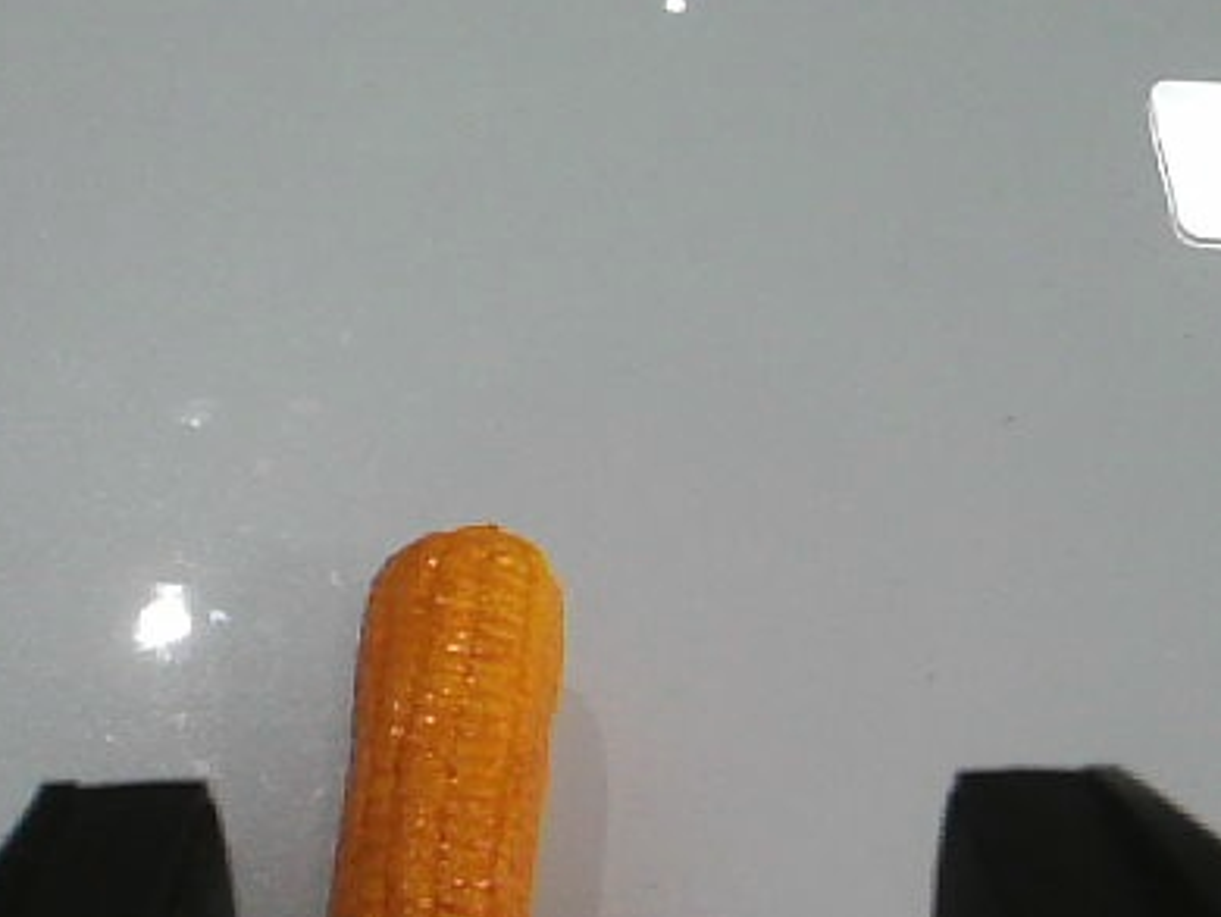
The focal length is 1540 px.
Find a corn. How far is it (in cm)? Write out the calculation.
Location: (464, 630)
Endpoints: (337, 855), (533, 877)
Size in pixels = √((533 - 337)² + (877 - 855)²) = 197 px
True size ≈ 3.9 cm
Depth = focal length · true size / size in pixels = 1540 · 3.9 / 197 = 30.5 cm
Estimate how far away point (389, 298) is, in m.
0.435
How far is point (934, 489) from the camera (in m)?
0.399
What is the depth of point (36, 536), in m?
0.386
